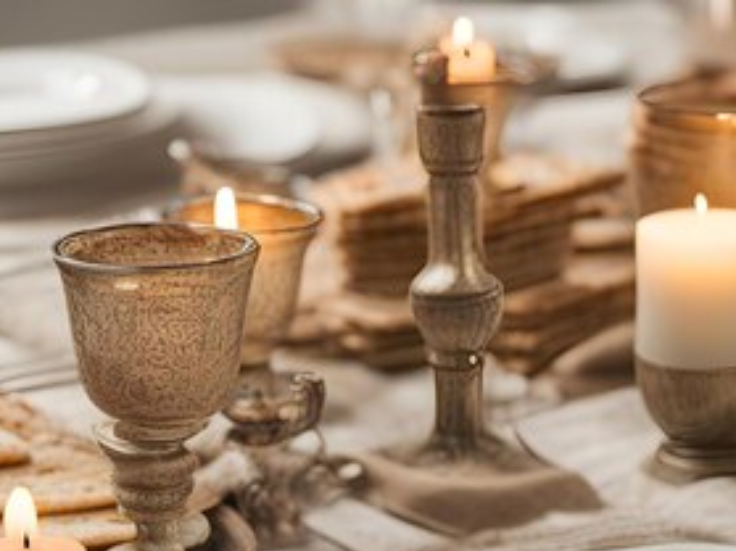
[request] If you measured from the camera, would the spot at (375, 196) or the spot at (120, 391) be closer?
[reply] The spot at (120, 391)
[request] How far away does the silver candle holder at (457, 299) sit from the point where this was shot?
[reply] 128 cm
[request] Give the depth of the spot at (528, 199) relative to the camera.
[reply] 139 cm
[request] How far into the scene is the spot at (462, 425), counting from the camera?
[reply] 130 cm
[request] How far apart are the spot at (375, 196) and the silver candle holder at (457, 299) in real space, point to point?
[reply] 13 cm
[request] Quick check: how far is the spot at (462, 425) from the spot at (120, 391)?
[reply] 23 cm
